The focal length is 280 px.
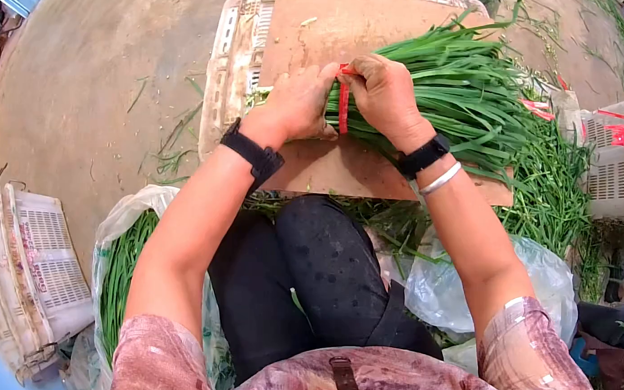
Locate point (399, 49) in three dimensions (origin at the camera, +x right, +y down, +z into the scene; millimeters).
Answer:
(119, -206, 334)

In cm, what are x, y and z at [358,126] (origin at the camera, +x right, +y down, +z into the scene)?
(6.3, -9.5, 37.1)

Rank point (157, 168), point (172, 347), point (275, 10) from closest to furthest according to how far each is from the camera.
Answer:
point (172, 347)
point (275, 10)
point (157, 168)

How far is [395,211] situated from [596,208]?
0.799 m

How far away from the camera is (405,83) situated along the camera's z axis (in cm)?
26.5

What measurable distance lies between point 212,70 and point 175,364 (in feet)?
1.511

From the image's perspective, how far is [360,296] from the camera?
1.204ft

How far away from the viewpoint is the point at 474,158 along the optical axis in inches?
14.41

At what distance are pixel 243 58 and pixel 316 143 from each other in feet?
0.704

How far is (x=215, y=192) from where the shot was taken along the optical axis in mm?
256

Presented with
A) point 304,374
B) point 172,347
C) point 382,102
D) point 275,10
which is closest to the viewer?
point 172,347

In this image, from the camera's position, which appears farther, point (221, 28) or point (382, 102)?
point (221, 28)

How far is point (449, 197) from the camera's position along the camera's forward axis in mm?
262

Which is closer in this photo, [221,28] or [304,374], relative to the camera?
[304,374]

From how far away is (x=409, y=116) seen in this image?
10.49 inches

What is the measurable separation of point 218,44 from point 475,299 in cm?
58.0

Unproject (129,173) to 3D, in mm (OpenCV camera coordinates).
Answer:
(-658, -67, 827)

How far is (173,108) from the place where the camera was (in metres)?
0.823

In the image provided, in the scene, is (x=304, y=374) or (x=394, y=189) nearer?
(x=304, y=374)

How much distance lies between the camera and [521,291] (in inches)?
8.10

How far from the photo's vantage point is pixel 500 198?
0.381 m

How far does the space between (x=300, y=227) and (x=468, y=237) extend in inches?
8.88

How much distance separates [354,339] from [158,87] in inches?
38.59
